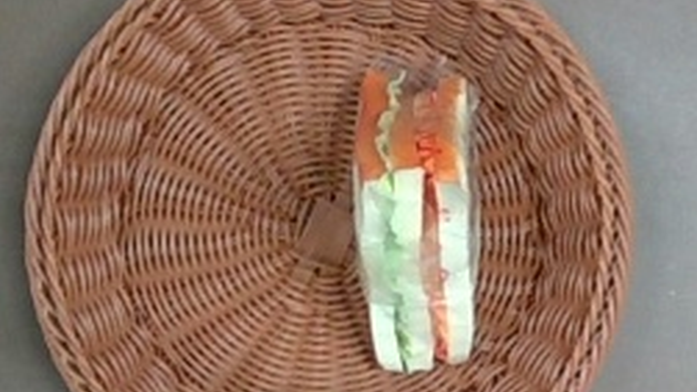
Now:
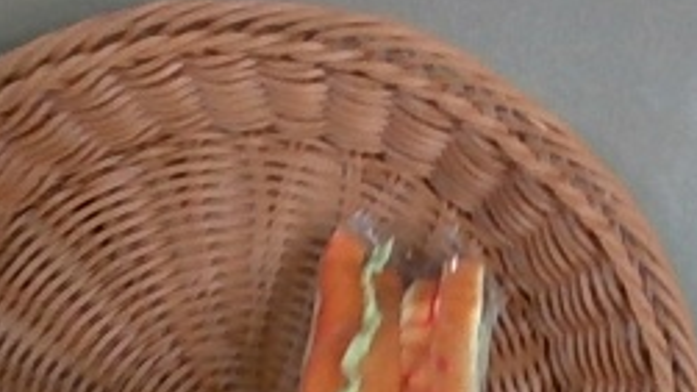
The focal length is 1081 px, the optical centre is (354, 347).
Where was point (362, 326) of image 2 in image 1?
[388, 108]
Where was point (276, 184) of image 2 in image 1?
[327, 51]
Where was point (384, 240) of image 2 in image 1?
[400, 70]
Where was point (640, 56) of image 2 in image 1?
out of view
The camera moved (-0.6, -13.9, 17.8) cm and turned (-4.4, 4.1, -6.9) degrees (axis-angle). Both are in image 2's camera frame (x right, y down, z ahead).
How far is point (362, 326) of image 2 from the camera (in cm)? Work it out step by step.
In image 1: (388, 108)
Lens distortion: small
Without the rotation = (388, 108) rotated by (4.4, -4.1, 6.9) degrees = (345, 21)
Shift in y = 21 - 326 = -305 px
Pixels from centre = 21 - 347 = -326 px
Depth = (focal length * move down - pixels from centre * move ahead) / shift = (1081 * (-13.9) - (-326) * 17.8) / (-305) = (-15025.9 - (-5802.8)) / (-305) = -9223.1 / (-305) = 30.2 cm
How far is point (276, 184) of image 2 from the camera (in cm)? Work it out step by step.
In image 1: (327, 51)
Lens distortion: small
Without the rotation = (327, 51) rotated by (4.4, -4.1, 6.9) degrees = (290, -47)
Shift in y = -47 - 184 = -231 px
Pixels from centre = -47 - 347 = -394 px
Depth = (focal length * move down - pixels from centre * move ahead) / shift = (1081 * (-13.9) - (-394) * 17.8) / (-231) = (-15025.9 - (-7013.2)) / (-231) = -8012.7 / (-231) = 34.7 cm
